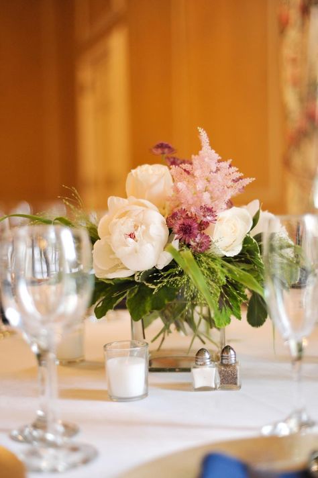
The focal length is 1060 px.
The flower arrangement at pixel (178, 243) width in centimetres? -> 29
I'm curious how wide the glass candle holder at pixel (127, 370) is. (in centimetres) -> 5
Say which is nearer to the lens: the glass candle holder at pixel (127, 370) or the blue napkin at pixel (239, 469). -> blue napkin
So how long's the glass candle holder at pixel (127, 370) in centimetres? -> 7
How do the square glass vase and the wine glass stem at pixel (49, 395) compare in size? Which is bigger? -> square glass vase
